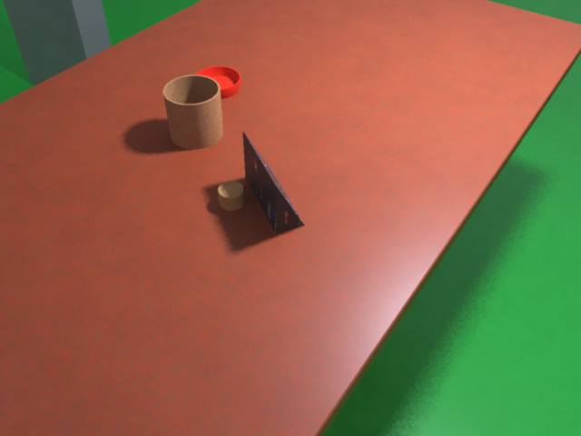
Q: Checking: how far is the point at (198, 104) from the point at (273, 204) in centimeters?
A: 22.4 centimeters
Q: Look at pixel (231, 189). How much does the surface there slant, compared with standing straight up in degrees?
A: 90°
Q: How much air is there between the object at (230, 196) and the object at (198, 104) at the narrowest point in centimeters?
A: 12.2 centimeters
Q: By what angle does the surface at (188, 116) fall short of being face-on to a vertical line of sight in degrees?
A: 90°
